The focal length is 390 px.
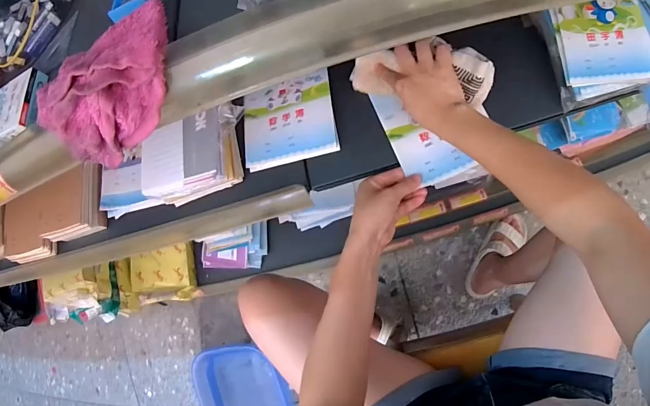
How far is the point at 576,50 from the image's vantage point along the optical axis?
1.434ft

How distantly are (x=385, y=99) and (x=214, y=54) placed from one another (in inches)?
13.79

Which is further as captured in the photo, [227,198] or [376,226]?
[227,198]

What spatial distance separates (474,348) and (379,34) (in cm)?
56.4

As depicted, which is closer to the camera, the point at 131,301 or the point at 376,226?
the point at 376,226

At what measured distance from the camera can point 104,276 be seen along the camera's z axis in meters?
0.904

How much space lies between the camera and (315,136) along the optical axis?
55.4cm

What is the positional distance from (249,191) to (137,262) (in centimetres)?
67.7

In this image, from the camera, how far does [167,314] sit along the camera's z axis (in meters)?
1.220

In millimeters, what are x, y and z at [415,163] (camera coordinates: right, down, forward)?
(123, -53, 516)

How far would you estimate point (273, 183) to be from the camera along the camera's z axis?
560 mm

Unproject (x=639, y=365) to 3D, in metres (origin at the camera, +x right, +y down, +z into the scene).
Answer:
(0.216, 0.129, 0.194)

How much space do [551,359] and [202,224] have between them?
0.567 metres

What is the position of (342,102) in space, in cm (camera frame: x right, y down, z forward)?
(2.4, -14.8, 56.2)

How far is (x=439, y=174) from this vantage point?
50.6 cm

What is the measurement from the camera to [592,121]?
798mm

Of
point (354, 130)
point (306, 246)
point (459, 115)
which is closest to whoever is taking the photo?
point (459, 115)

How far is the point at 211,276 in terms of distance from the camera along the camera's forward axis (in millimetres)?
1032

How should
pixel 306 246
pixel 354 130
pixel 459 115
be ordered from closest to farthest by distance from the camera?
pixel 459 115 → pixel 354 130 → pixel 306 246

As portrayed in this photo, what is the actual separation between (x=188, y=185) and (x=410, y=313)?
741mm

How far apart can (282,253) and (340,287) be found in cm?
57.2

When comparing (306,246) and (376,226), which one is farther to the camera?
(306,246)

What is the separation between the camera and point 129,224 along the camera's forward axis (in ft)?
2.074
